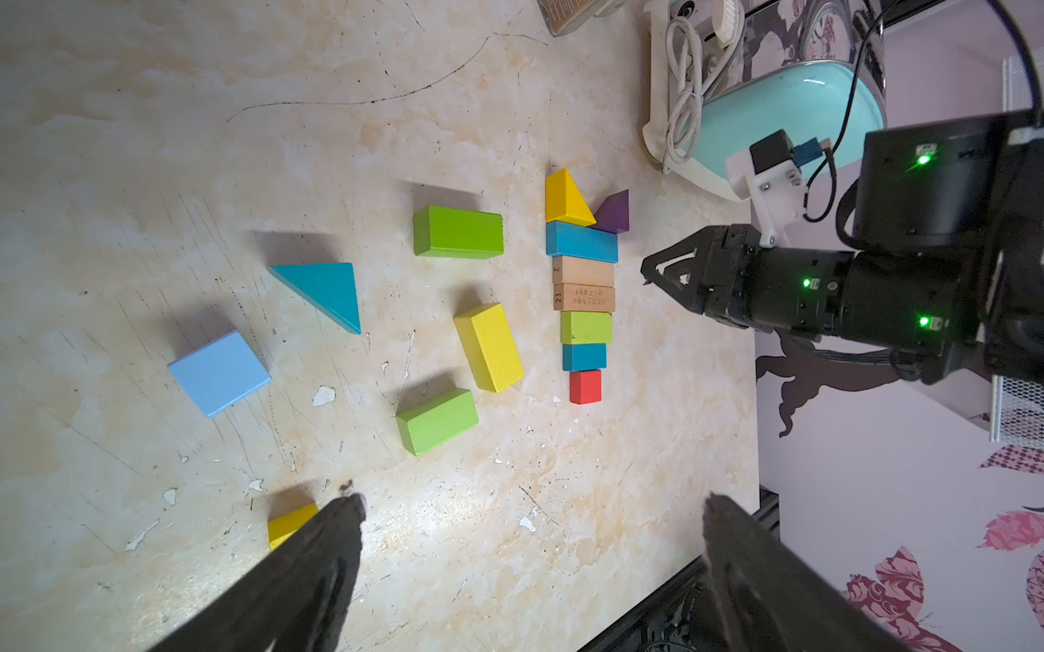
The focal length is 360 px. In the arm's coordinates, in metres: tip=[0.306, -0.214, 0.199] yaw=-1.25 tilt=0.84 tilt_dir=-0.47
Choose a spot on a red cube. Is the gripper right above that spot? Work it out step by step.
Red cube: pixel (585, 381)
Going straight down, the gripper lands at: (352, 414)
Offset right in the image ≈ 0.207 m
Offset up in the image ≈ 0.008 m
Image right, in the arm's axes = (cos(yaw), sin(yaw)) = (cos(-1.25), sin(-1.25)) = (0.315, -0.949)
Image up, in the arm's axes = (-sin(yaw), cos(yaw)) = (0.949, 0.315)
Move = offset right × image right + offset up × image up = 0.207 × (0.315, -0.949) + 0.008 × (0.949, 0.315) = (0.073, -0.194) m
New position = tip + move = (0.306, -0.214) + (0.073, -0.194) = (0.379, -0.408) m
Length of the move = √(0.073² + (-0.194)²) = 0.207 m
Lined up (within 0.02 m)? 0.207 ≥ 0.02, so no
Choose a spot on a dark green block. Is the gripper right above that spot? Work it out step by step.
Dark green block: pixel (451, 232)
Going straight down, the gripper lands at: (352, 414)
Offset right in the image ≈ 0.054 m
Offset up in the image ≈ 0.117 m
Image right, in the arm's axes = (cos(yaw), sin(yaw)) = (cos(-1.25), sin(-1.25)) = (0.315, -0.949)
Image up, in the arm's axes = (-sin(yaw), cos(yaw)) = (0.949, 0.315)
Move = offset right × image right + offset up × image up = 0.054 × (0.315, -0.949) + 0.117 × (0.949, 0.315) = (0.128, -0.014) m
New position = tip + move = (0.306, -0.214) + (0.128, -0.014) = (0.434, -0.228) m
Length of the move = √(0.128² + (-0.014)²) = 0.129 m
Lined up (within 0.02 m)? 0.129 ≥ 0.02, so no
